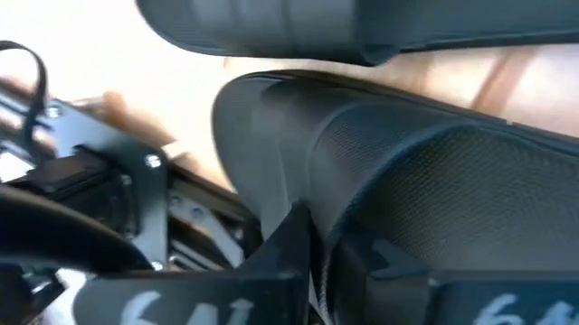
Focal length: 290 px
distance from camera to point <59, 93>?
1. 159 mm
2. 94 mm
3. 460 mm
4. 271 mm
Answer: 4
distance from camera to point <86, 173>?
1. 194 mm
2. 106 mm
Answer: 1
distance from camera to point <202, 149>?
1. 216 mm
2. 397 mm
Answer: 1
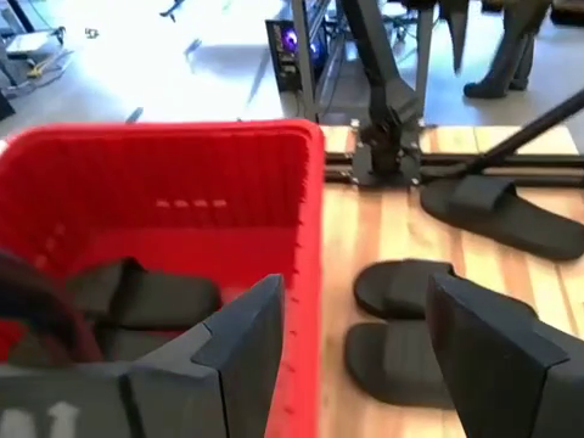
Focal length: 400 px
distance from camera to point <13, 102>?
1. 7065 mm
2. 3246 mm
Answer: 2
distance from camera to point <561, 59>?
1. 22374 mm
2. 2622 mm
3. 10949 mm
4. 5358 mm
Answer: 2
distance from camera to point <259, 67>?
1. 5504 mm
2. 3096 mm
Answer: 2
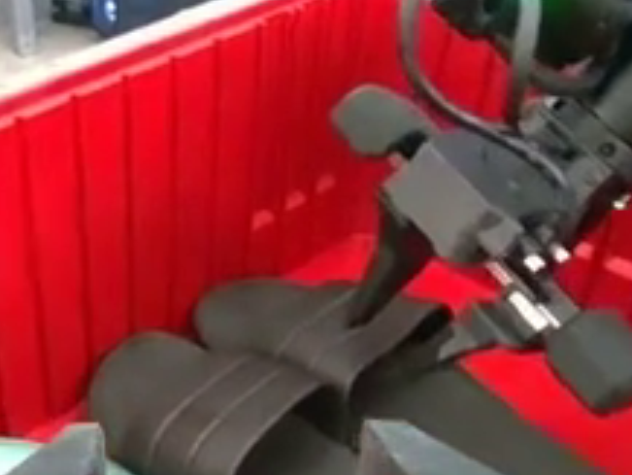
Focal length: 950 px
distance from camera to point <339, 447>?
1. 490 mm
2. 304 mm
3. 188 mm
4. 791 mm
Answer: 1
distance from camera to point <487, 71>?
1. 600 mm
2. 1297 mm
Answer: 1
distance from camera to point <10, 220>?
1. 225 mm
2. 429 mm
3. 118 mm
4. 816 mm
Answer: 2
